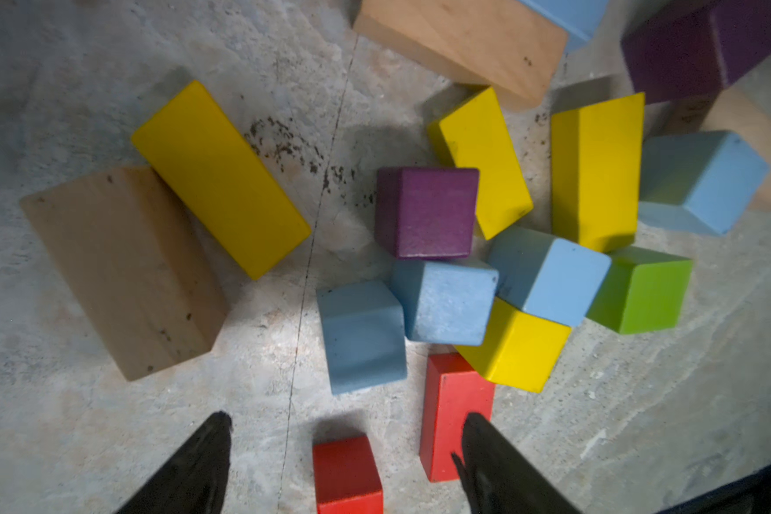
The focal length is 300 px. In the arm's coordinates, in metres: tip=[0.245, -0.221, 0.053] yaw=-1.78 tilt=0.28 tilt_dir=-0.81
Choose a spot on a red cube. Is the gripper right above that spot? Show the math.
Red cube: at (346, 475)
Going straight down, the gripper lands at: (339, 388)
Gap right in the picture ≈ 0.005 m
Gap up in the picture ≈ -0.051 m
Picture right, in the arm's axes = (cos(yaw), sin(yaw)) = (cos(-1.78), sin(-1.78)) = (-0.208, -0.978)
Picture up, in the arm's axes = (-sin(yaw), cos(yaw)) = (0.978, -0.208)
Move = gap right × picture right + gap up × picture up = 0.005 × (-0.208, -0.978) + (-0.051) × (0.978, -0.208) = (-0.051, 0.006) m
Goal = tip + move = (0.245, -0.221) + (-0.051, 0.006) = (0.194, -0.215) m
Distance to move = √((-0.051)² + 0.006²) = 0.051 m
Lined up (within 0.02 m)? 0.051 ≥ 0.02, so no
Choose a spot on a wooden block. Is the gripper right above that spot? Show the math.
Wooden block: at (124, 269)
Going straight down, the gripper lands at: (339, 388)
Gap right in the picture ≈ -0.064 m
Gap up in the picture ≈ 0.048 m
Picture right, in the arm's axes = (cos(yaw), sin(yaw)) = (cos(-1.78), sin(-1.78)) = (-0.208, -0.978)
Picture up, in the arm's axes = (-sin(yaw), cos(yaw)) = (0.978, -0.208)
Move = gap right × picture right + gap up × picture up = -0.064 × (-0.208, -0.978) + 0.048 × (0.978, -0.208) = (0.060, 0.053) m
Goal = tip + move = (0.245, -0.221) + (0.060, 0.053) = (0.305, -0.168) m
Distance to move = √(0.060² + 0.053²) = 0.080 m
Lined up (within 0.02 m)? 0.080 ≥ 0.02, so no
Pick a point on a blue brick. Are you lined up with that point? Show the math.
Blue brick: at (569, 4)
Going straight down, the gripper lands at: (339, 388)
Gap right in the picture ≈ 0.086 m
Gap up in the picture ≈ 0.127 m
Picture right, in the arm's axes = (cos(yaw), sin(yaw)) = (cos(-1.78), sin(-1.78)) = (-0.208, -0.978)
Picture up, in the arm's axes = (-sin(yaw), cos(yaw)) = (0.978, -0.208)
Move = gap right × picture right + gap up × picture up = 0.086 × (-0.208, -0.978) + 0.127 × (0.978, -0.208) = (0.106, -0.111) m
Goal = tip + move = (0.245, -0.221) + (0.106, -0.111) = (0.351, -0.332) m
Distance to move = √(0.106² + (-0.111)²) = 0.153 m
Lined up (within 0.02 m)? 0.153 ≥ 0.02, so no
